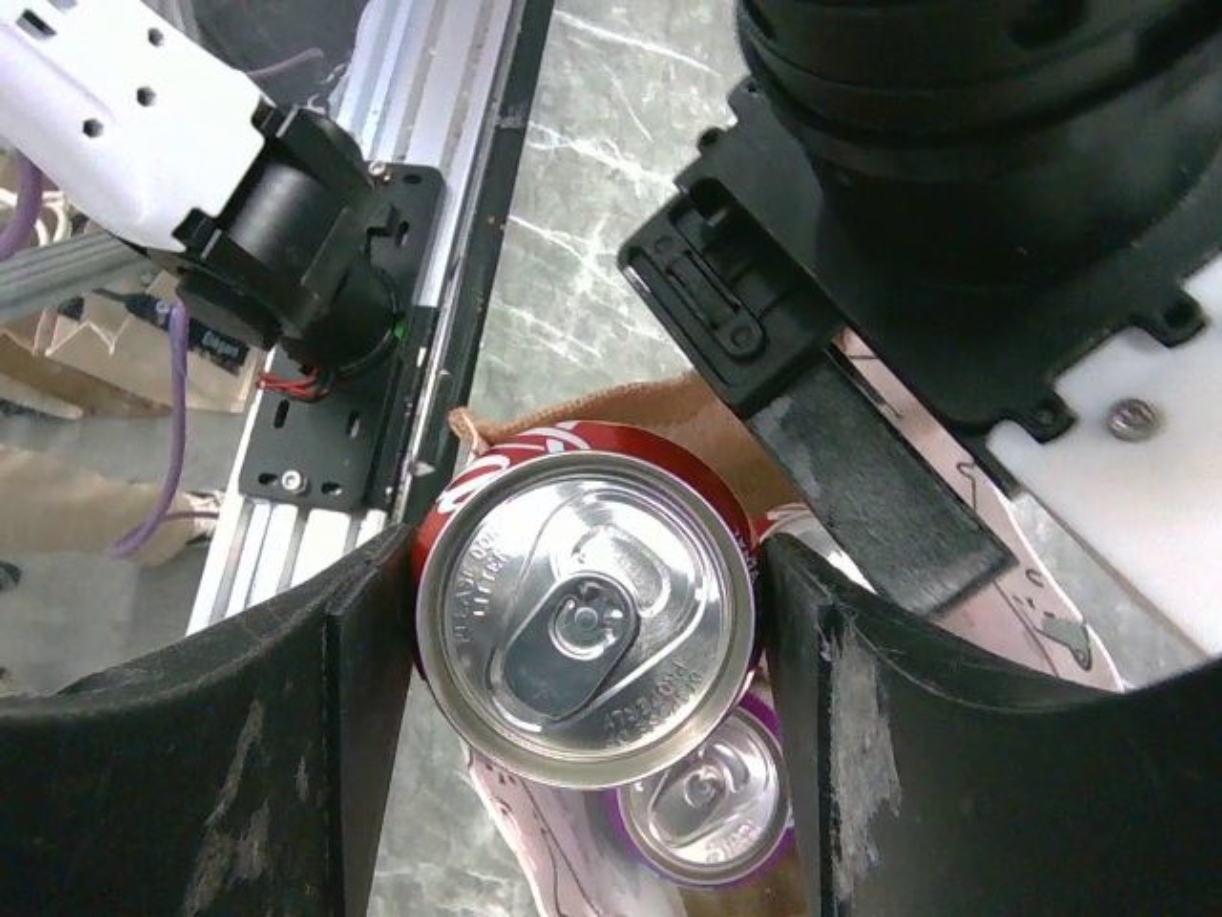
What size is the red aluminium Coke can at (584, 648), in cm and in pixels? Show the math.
Physical size ≈ 6.1 cm
Edge pixels: (584, 421), (584, 788)
Size in the image = 788 − 421 = 367 px
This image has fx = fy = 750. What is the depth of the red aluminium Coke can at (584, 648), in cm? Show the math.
Distance from the camera = focal length × physical size ÷ size in the image = 750 × 6.1 ÷ 367 = 12.5 cm
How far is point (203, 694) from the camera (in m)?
0.065
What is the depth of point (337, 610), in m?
0.097
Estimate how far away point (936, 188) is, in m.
0.088
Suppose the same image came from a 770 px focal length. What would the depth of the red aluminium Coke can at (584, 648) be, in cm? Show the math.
Distance from the camera = focal length × physical size ÷ size in the image = 770 × 6.1 ÷ 367 = 12.8 cm
